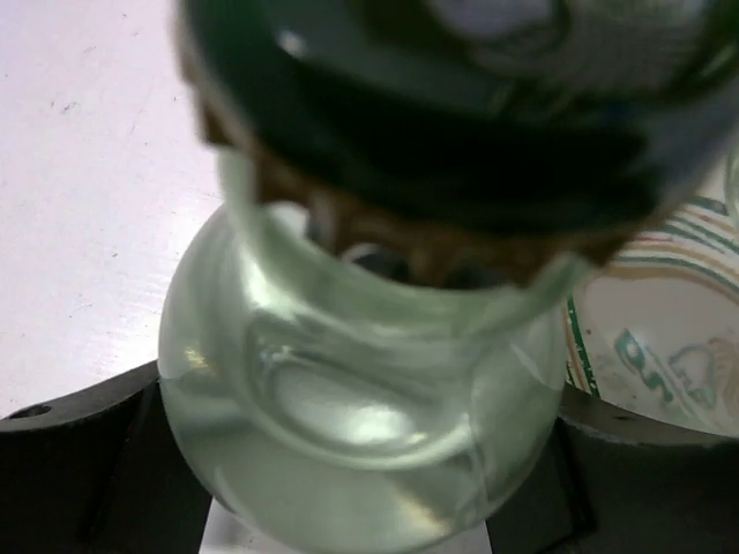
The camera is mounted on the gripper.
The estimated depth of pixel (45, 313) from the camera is 17.9 cm.
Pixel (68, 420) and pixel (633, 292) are 21.7 cm apart.
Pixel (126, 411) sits 7.8 cm from the camera.
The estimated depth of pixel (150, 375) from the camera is 9.9 cm.
